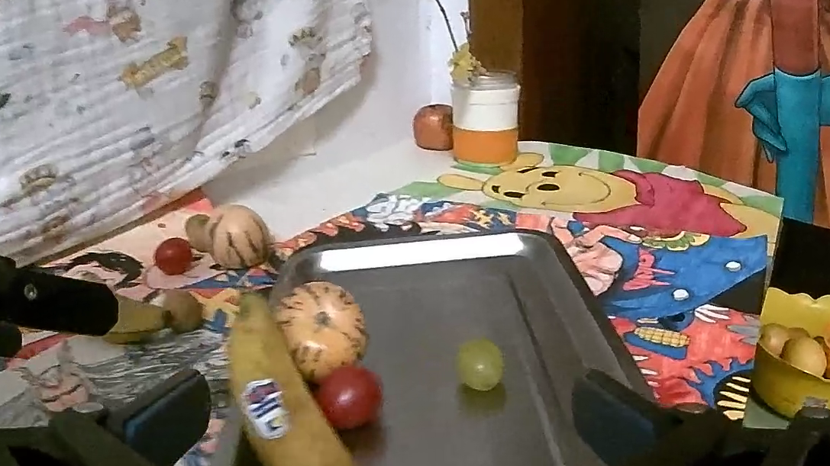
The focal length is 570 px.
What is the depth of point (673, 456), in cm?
6.8
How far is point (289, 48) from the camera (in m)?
0.560
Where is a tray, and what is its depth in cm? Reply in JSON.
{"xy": [450, 457], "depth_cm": 24.5}
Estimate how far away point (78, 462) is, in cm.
6.5
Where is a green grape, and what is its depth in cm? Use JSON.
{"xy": [479, 360], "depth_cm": 28.5}
